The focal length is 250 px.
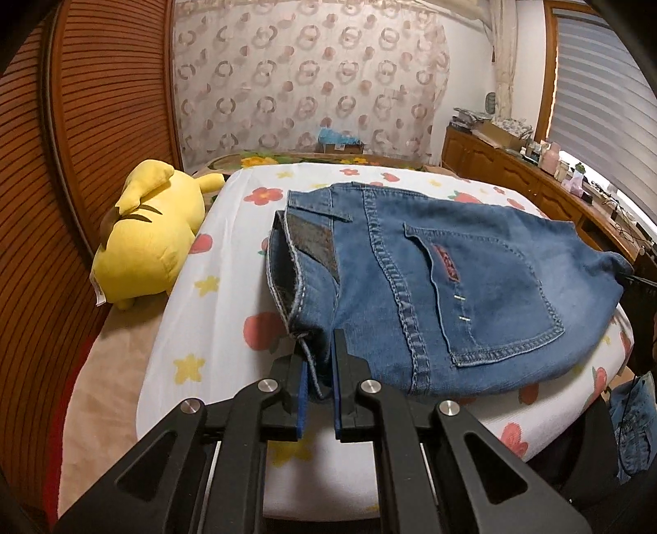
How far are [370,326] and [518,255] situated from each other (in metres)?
0.204

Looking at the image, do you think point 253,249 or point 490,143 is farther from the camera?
point 490,143

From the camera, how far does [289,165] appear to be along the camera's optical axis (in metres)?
0.416

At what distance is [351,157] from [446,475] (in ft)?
4.875

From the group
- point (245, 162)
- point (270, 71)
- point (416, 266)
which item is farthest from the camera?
point (270, 71)

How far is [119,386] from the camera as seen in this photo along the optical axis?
0.311 metres

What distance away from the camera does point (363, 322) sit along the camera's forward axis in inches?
5.86

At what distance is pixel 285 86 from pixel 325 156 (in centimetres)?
82.7

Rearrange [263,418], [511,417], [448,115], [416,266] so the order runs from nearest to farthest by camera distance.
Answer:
1. [263,418]
2. [511,417]
3. [416,266]
4. [448,115]

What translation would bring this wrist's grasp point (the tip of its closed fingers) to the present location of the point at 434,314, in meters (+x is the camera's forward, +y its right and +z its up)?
(0.024, 0.075, 0.010)

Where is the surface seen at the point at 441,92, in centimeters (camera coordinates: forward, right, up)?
(152.9, 101.6, 155.7)

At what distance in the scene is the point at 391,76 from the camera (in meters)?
1.467

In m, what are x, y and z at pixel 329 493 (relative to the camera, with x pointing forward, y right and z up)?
(0.094, 0.004, -0.111)

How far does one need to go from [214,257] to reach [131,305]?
1.273 ft

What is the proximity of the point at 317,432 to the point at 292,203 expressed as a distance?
7.93 inches

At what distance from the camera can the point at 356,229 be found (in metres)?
0.222

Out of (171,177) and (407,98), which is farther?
(407,98)

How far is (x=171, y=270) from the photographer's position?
39.3 centimetres

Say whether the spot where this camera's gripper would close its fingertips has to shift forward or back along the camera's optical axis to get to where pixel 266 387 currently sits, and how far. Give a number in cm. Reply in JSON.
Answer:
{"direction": "back", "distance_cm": 5.6}

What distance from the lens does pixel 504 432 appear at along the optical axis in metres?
0.110

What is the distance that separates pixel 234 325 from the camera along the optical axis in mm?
172

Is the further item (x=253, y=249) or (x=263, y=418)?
(x=253, y=249)

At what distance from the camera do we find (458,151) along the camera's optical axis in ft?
5.637

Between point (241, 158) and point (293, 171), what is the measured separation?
3.101 feet

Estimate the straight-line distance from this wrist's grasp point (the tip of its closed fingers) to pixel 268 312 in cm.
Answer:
6.5

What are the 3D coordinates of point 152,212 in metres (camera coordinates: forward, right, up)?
(0.412, -0.339, 0.129)

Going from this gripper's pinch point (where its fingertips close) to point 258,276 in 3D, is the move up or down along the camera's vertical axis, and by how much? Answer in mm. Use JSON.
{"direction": "up", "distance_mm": 35}
